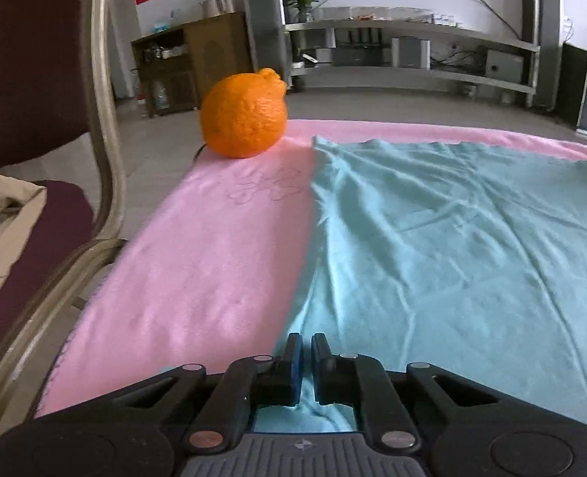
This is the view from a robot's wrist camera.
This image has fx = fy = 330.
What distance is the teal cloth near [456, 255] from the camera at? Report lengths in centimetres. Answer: Roughly 19.7 centimetres.
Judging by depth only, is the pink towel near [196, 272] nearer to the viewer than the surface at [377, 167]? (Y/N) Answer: Y
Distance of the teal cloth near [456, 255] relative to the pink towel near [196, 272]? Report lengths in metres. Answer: Roughly 0.175 metres.
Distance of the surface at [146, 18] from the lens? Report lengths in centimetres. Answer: 197.6 centimetres from the camera.
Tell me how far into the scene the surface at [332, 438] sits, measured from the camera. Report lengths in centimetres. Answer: 5.8 centimetres, roughly.
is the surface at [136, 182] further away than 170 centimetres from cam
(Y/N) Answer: N
